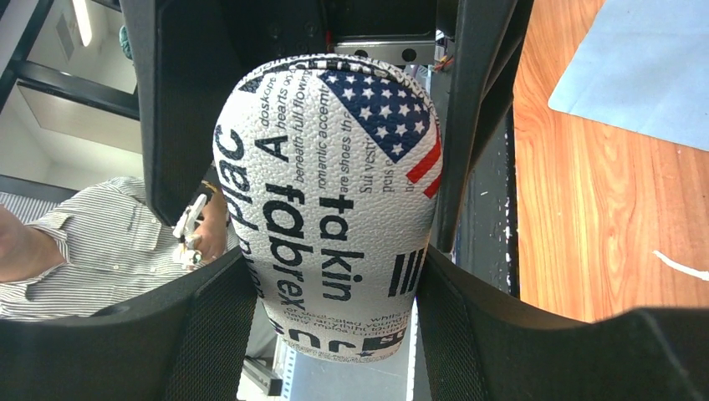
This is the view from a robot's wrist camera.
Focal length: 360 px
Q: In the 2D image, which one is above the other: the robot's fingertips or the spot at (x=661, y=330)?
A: the robot's fingertips
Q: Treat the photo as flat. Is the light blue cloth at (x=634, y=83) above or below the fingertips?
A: above
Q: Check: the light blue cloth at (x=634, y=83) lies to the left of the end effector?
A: no
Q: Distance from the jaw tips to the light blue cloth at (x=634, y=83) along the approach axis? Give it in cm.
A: 15.1 cm
